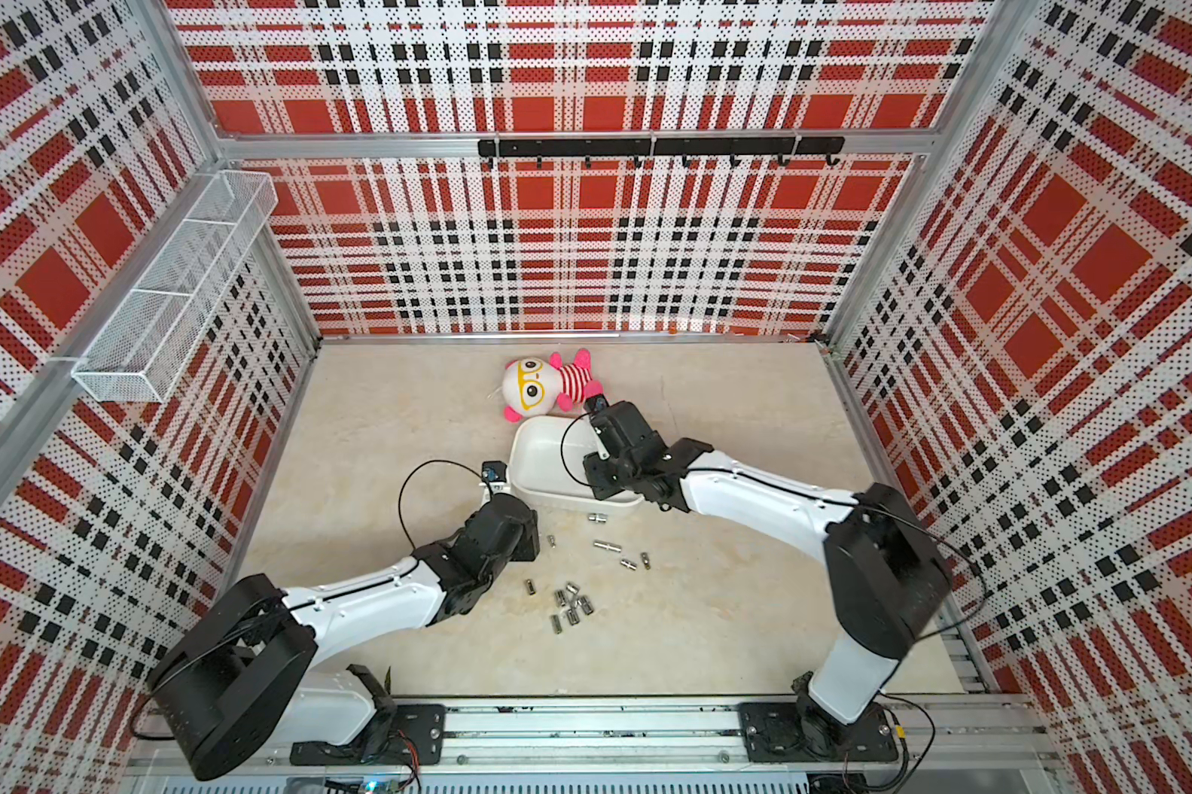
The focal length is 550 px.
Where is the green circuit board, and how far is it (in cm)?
(338, 790), 73.4 cm
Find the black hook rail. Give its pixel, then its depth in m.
(539, 148), 0.896 m
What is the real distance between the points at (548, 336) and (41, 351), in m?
0.90
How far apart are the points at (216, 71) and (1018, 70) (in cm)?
117.8
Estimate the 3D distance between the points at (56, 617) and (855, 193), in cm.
133.4
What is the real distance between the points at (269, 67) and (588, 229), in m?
0.59
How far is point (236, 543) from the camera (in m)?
0.98
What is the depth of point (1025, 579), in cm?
78.1
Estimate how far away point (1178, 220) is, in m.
0.59
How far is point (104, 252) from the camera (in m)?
0.70
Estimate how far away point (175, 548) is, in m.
0.83
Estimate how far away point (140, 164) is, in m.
0.77
